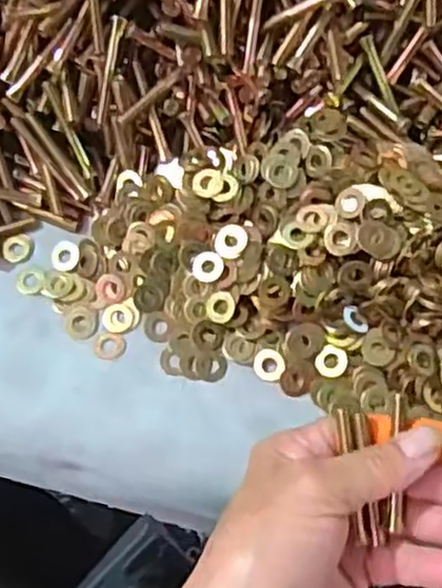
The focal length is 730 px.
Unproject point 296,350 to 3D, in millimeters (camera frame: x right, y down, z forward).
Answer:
(40, 30, 387)

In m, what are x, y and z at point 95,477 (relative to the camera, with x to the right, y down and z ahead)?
(-0.068, 0.099, 0.397)

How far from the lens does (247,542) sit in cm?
27.4

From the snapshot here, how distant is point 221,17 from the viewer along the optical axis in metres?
0.367

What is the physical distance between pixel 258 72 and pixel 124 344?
16.2 cm

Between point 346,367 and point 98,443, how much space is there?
13.5cm

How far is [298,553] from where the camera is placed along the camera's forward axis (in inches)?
10.60

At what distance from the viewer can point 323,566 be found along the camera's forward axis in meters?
0.278

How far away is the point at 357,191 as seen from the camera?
14.88 inches

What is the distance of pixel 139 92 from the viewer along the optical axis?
0.404 m

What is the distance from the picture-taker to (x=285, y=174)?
1.266 feet

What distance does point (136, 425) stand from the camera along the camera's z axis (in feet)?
1.235

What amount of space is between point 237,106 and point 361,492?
0.219 meters

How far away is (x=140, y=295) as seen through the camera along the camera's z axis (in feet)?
1.328

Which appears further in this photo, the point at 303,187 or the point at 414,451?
the point at 303,187

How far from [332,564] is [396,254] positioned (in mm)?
159

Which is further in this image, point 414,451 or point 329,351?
point 329,351

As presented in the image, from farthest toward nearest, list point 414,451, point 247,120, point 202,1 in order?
point 247,120 → point 202,1 → point 414,451

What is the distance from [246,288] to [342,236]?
0.057 meters

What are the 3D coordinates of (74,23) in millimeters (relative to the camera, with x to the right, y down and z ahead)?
(-79, -146, 388)

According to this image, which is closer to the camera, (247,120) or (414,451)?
(414,451)

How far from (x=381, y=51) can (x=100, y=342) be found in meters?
0.220

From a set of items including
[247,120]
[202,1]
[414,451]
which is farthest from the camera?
[247,120]
